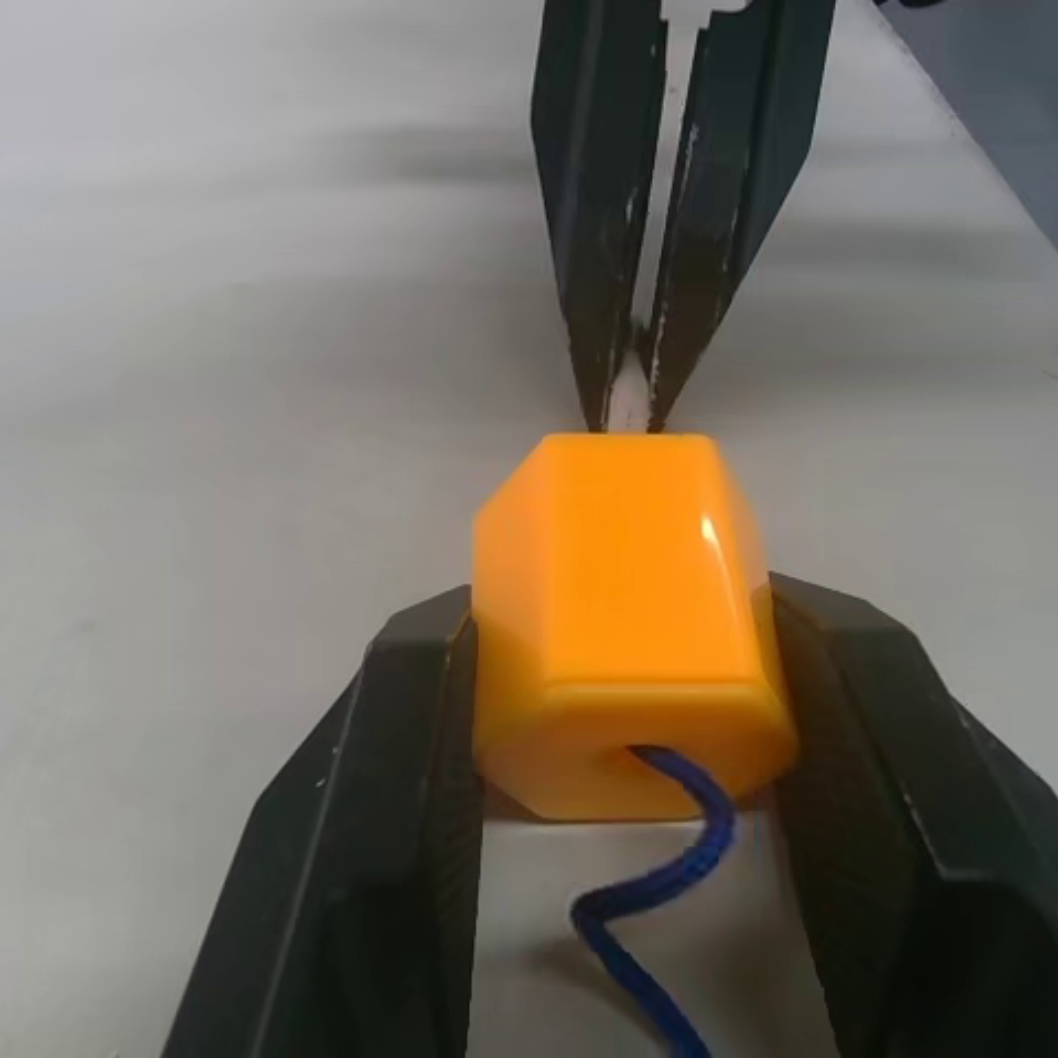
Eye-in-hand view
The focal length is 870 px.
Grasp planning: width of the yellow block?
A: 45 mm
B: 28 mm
B

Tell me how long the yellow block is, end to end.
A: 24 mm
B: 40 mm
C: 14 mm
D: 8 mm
B

